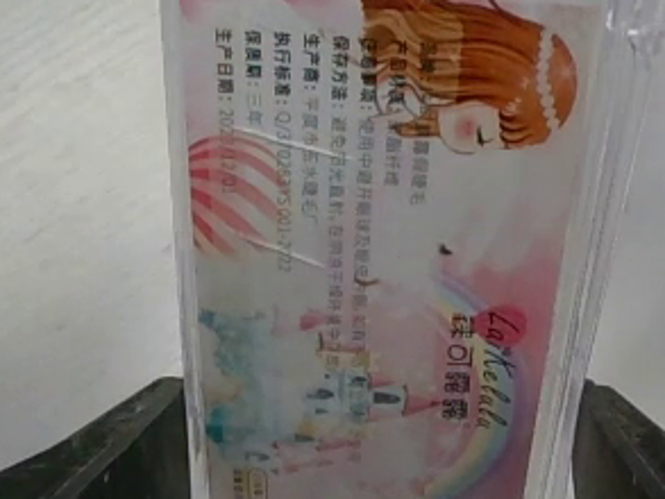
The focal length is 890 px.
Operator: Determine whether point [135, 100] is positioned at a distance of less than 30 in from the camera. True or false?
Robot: true
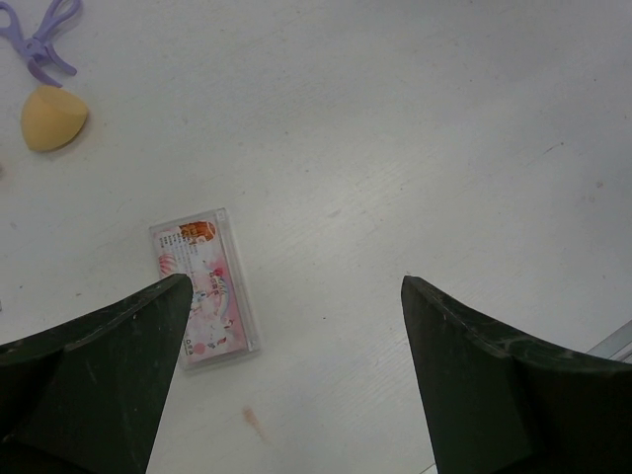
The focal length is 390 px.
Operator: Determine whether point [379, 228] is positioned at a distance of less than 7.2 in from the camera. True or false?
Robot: false
